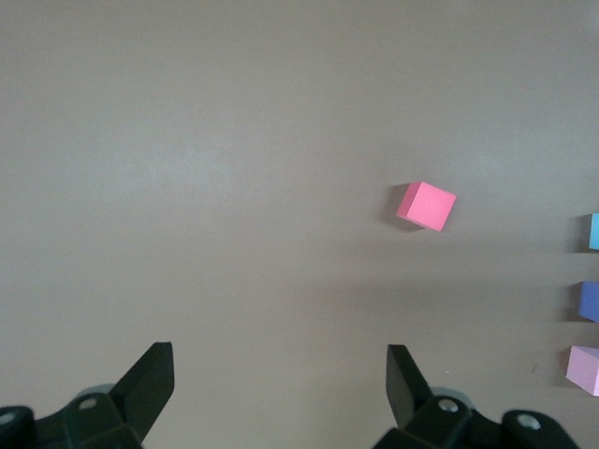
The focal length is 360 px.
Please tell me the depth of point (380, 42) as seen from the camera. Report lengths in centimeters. 59.8 centimeters
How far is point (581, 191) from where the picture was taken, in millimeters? 618 millimeters
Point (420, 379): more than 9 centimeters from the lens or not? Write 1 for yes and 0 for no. 1
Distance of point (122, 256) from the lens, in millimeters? 623 millimeters
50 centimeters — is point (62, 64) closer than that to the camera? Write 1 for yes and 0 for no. 0
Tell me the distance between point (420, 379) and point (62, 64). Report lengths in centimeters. 72.5 centimeters
